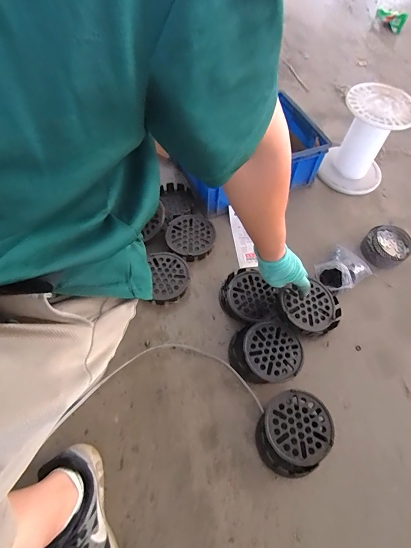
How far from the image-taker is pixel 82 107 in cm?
18.2

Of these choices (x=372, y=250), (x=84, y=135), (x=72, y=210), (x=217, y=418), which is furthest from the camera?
(x=372, y=250)

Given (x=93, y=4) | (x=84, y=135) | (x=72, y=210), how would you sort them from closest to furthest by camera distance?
(x=93, y=4)
(x=84, y=135)
(x=72, y=210)

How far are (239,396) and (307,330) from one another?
0.204 m

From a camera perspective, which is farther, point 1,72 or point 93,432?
point 93,432

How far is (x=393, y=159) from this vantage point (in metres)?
1.071

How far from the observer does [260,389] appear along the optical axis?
670 millimetres

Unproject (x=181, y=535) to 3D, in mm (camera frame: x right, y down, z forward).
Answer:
(-41, 459, 538)

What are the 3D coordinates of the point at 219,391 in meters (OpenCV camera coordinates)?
(0.032, 0.257, 0.674)

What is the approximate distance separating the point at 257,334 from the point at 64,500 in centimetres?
43.8

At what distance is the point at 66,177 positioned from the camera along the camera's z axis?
21.2cm

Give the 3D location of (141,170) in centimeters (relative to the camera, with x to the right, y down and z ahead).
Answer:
(-6.6, -10.7, 33.4)

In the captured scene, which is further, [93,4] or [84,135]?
[84,135]

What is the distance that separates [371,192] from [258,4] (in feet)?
3.057

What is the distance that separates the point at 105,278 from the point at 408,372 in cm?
70.5

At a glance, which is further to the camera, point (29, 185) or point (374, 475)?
point (374, 475)

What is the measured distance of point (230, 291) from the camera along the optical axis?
2.446ft

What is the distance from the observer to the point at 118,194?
1.091ft

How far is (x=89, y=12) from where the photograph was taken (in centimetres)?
15.2

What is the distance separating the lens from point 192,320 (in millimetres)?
759

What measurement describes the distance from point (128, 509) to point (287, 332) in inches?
18.07

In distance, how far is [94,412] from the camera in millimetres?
651

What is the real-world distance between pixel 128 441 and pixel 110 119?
60.1cm
